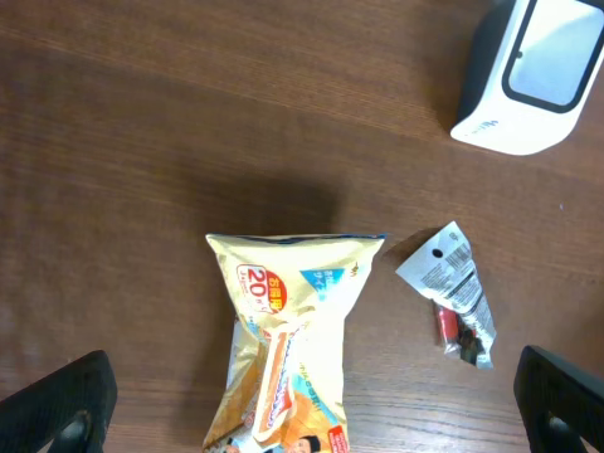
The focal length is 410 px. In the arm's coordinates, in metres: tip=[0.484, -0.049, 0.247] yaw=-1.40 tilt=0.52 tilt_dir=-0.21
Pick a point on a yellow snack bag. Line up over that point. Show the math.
Yellow snack bag: at (296, 276)
Going straight down, the gripper lands at: (260, 283)
Error right in the image ≈ 0.025 m
Error up in the image ≈ 0.005 m
Image right, in the arm's axes = (cos(yaw), sin(yaw)) = (cos(-1.40), sin(-1.40)) = (0.170, -0.985)
Image up, in the arm's axes = (-sin(yaw), cos(yaw)) = (0.985, 0.170)
Move = error right · image right + error up · image up = 0.025 · (0.170, -0.985) + 0.005 · (0.985, 0.170) = (0.009, -0.024) m
Goal = tip + move = (0.484, -0.049) + (0.009, -0.024) = (0.493, -0.073) m
Length of the move = √(0.009² + (-0.024)²) = 0.026 m
Lined up already (within 0.02 m)? 0.026 ≥ 0.02, so no
